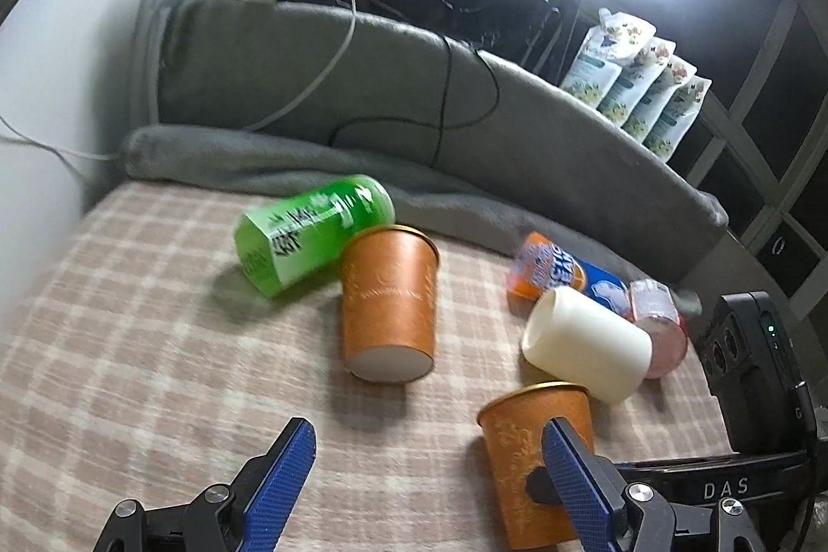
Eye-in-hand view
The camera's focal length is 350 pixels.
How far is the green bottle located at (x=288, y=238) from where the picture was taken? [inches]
Estimated at 8 in.
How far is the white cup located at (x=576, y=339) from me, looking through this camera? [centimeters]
Roughly 25 cm from the viewpoint.
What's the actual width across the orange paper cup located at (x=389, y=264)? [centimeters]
That'd be about 6 cm.
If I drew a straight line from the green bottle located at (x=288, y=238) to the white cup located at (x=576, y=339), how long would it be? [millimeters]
The distance is about 213 mm.
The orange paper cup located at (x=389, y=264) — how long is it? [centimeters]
10 cm.
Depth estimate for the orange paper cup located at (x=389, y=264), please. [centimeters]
Somewhere near 21 cm.
